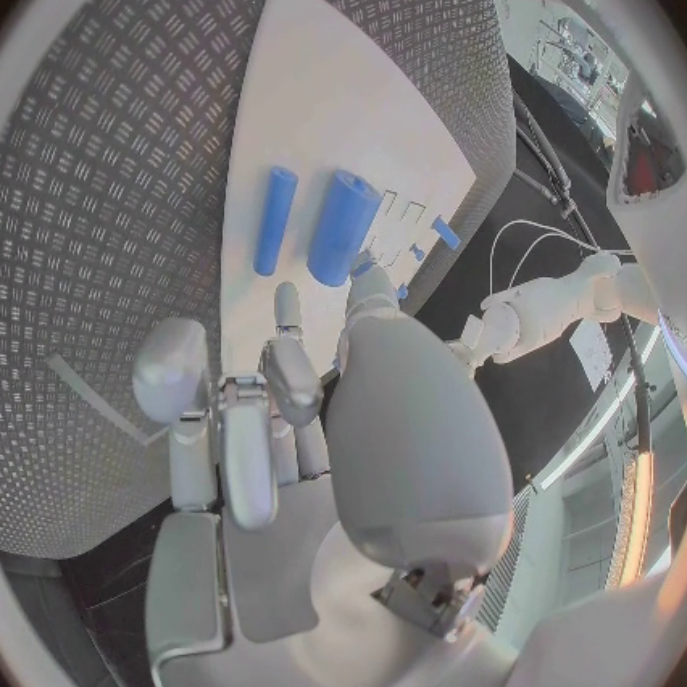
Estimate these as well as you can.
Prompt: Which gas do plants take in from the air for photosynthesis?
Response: Carbon dioxide

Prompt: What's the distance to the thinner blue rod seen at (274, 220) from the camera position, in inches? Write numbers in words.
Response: Four inches

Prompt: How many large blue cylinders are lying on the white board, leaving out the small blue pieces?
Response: Two

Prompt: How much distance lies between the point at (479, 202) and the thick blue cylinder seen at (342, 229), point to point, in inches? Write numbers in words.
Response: Nineteen inches

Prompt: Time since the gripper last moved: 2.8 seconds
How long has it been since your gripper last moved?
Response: My gripper last moved 2.8 seconds ago.

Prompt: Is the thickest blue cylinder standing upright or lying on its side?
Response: Lying on its side

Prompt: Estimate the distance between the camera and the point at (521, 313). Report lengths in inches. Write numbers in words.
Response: Thirteen inches

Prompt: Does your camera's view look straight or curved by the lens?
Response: Curved, like a fisheye

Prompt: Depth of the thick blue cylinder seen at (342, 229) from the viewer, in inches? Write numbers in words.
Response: Five inches

